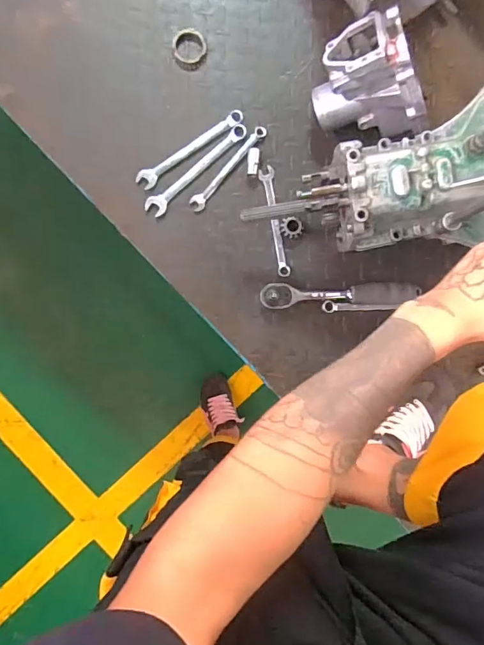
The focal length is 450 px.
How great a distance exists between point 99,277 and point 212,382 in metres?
0.53

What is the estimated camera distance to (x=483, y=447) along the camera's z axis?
0.46 metres

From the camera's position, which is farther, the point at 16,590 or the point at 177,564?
the point at 16,590

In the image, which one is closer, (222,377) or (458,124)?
(458,124)

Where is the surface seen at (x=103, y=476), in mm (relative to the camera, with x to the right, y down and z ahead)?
(-445, 494, 1438)

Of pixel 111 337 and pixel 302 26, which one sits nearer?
pixel 302 26

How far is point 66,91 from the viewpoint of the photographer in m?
0.69

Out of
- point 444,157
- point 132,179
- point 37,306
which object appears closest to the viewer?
point 444,157

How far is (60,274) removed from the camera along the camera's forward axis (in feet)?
4.90

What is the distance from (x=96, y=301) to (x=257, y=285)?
0.95 m

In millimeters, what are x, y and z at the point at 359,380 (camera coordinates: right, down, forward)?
(84, 41, 319)

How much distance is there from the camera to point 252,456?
0.996 ft

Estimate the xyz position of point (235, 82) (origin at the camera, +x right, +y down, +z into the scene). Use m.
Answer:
(-0.010, -0.384, 0.715)

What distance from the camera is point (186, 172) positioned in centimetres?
69.7

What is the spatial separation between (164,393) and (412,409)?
3.151 feet

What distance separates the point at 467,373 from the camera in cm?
71.1

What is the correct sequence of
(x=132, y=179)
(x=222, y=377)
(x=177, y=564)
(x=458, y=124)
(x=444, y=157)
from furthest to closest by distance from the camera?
(x=222, y=377)
(x=132, y=179)
(x=458, y=124)
(x=444, y=157)
(x=177, y=564)

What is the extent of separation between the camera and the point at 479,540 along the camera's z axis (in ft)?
1.21

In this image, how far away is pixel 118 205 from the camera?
687 mm

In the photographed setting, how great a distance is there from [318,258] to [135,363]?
0.95m

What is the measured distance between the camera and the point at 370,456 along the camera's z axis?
0.59 metres

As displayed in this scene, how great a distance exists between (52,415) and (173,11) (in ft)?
4.03

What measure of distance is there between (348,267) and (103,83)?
1.572ft
